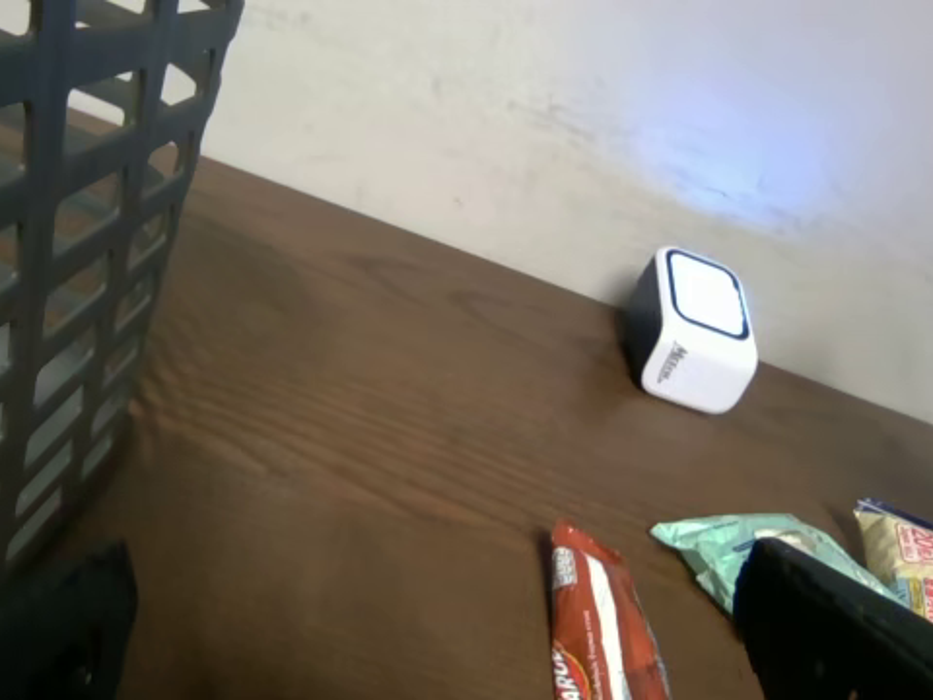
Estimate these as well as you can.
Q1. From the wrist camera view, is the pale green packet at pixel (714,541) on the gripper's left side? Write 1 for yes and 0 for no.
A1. 0

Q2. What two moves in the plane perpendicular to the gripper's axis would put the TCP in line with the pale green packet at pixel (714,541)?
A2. 16.2 cm to the right and 18.4 cm down

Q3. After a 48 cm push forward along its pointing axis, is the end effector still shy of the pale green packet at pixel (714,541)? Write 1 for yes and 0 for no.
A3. 0

